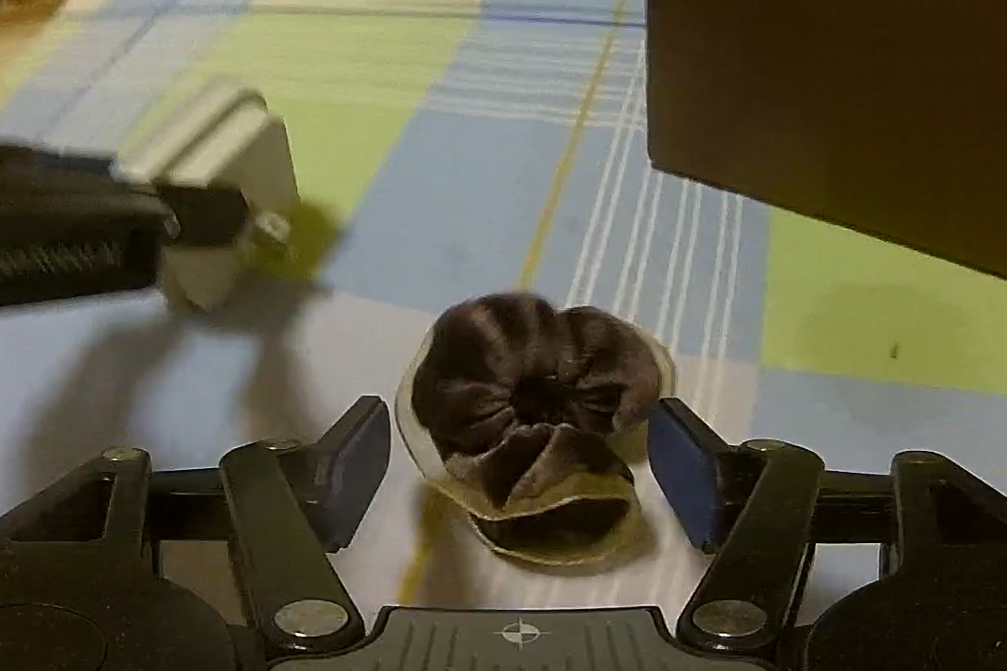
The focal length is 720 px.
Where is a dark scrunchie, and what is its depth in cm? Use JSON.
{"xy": [518, 393], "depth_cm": 13.9}
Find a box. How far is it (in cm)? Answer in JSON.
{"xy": [989, 36], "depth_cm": 15.2}
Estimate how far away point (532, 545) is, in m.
0.131
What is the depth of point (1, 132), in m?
0.341
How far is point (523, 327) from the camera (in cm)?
14.4
